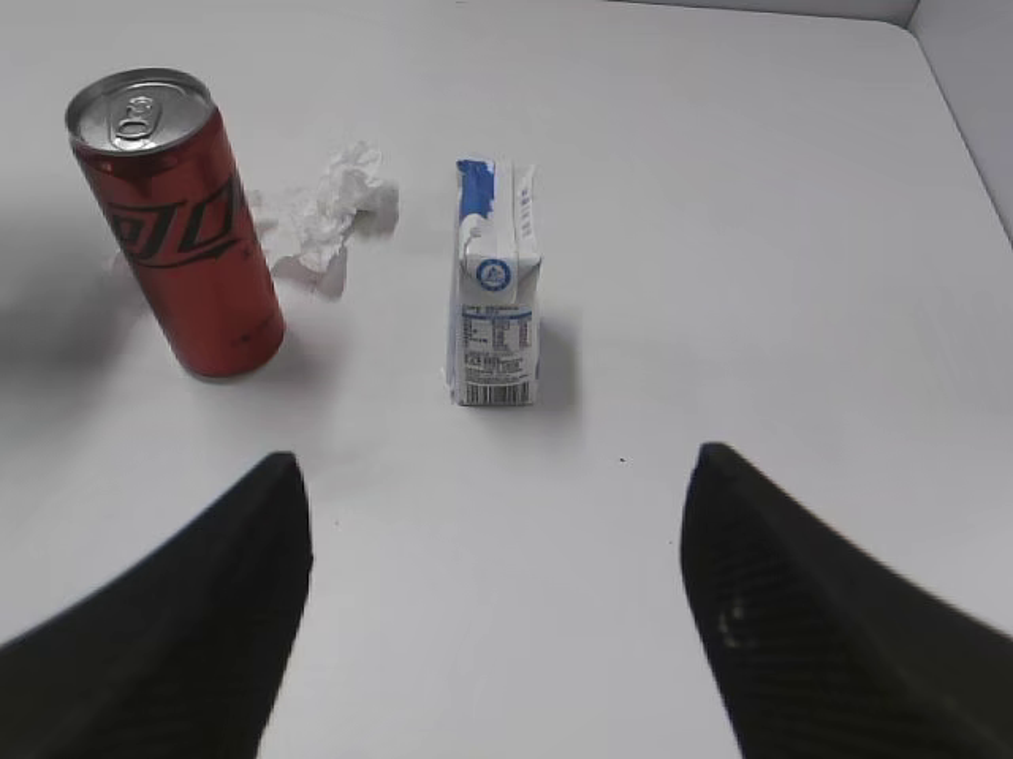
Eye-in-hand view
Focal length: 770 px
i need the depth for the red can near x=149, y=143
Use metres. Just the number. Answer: 0.287
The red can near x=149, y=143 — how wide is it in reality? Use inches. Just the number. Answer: 2.1
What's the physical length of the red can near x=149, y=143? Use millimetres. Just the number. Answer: 145
